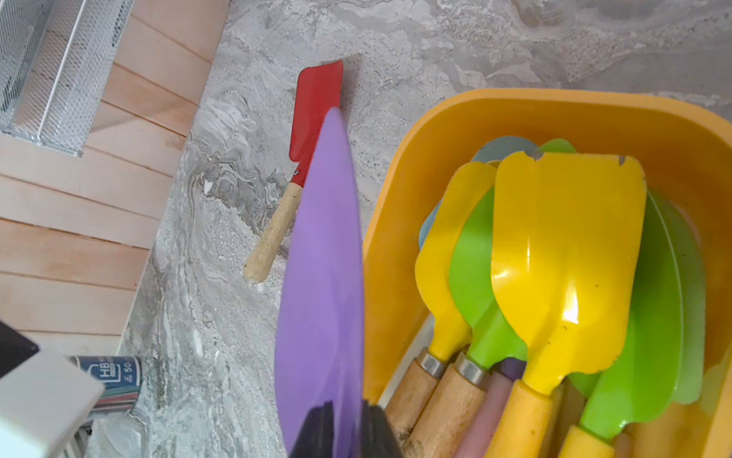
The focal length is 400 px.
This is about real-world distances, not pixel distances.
[INFO] d(the point at (647, 432), the point at (86, 78)): 0.575 m
[INFO] range offset the point at (147, 278) behind the point at (627, 33): 0.318 m
[INFO] lens-to-point at (529, 174) distance: 0.190 m
[INFO] depth separation the point at (654, 283) to the point at (86, 78): 0.277 m
[INFO] the point at (190, 106) distance from viewpoint: 0.650 m
[INFO] depth at the point at (647, 432): 0.192 m
